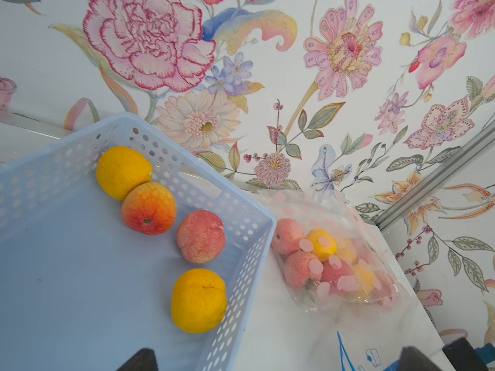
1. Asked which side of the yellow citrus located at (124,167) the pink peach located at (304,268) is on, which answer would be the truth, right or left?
right
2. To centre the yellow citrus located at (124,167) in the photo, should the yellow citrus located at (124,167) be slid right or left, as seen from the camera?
right
